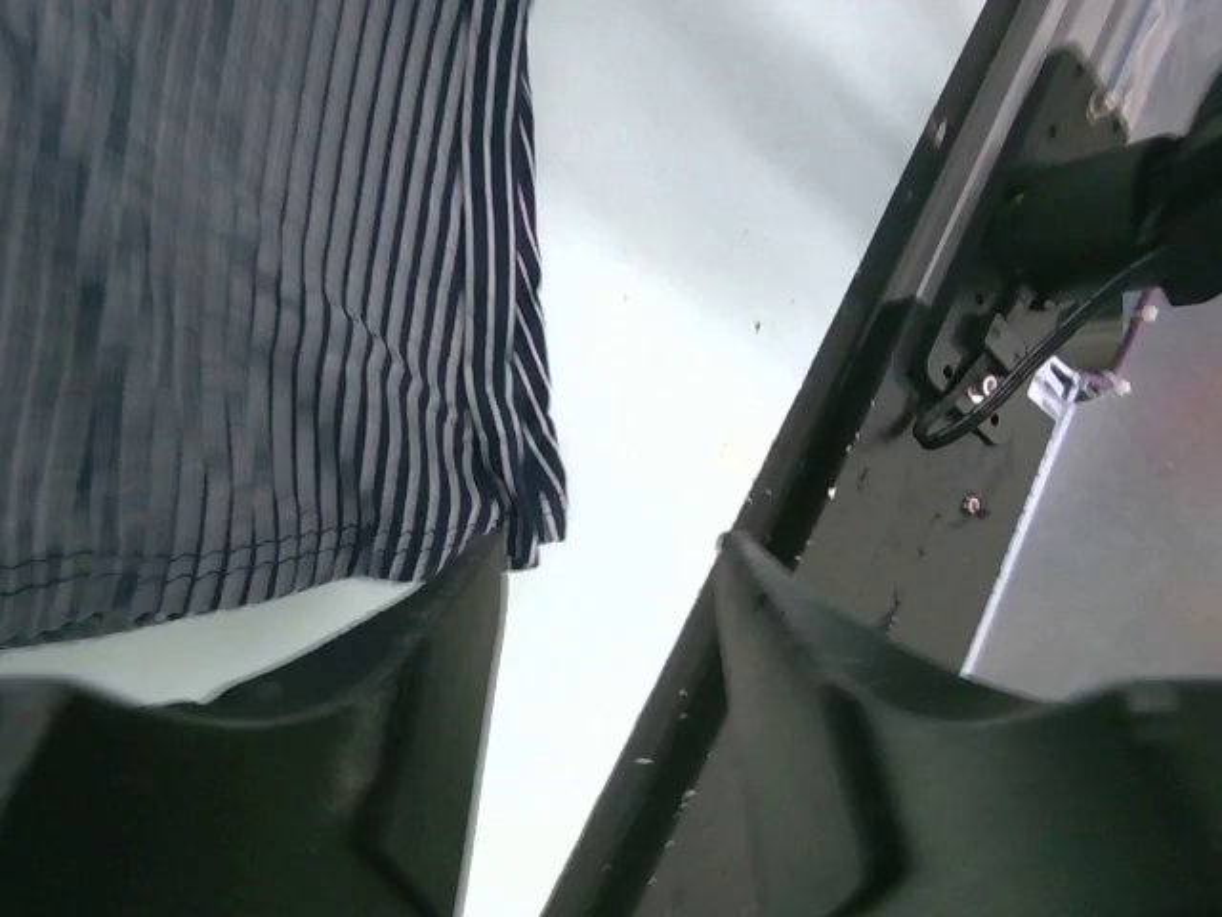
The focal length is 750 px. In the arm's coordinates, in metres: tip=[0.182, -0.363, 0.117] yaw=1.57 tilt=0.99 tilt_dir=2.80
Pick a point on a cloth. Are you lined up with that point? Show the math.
Cloth: pixel (273, 354)
Where the gripper would land if lowered straight down: (476, 529)
Offset right in the picture ≈ -0.058 m
Offset up in the picture ≈ 0.051 m
Picture right, in the arm's axes = (cos(yaw), sin(yaw)) = (cos(1.57), sin(1.57)) = (0.001, 1.000)
Picture up, in the arm's axes = (-sin(yaw), cos(yaw)) = (-1.000, 0.001)
Move = offset right · picture right + offset up · picture up = -0.058 · (0.001, 1.000) + 0.051 · (-1.000, 0.001) = (-0.051, -0.058) m
Goal = tip + move = (0.182, -0.363) + (-0.051, -0.058) = (0.131, -0.421) m
Distance to move = √((-0.051)² + (-0.058)²) = 0.077 m
Lined up (within 0.02 m)? 0.077 ≥ 0.02, so no
